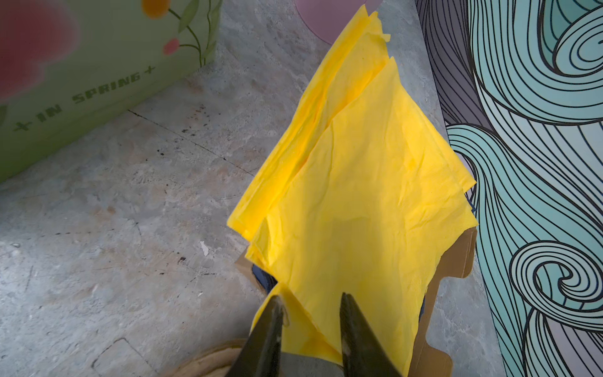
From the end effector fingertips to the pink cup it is 304 mm.
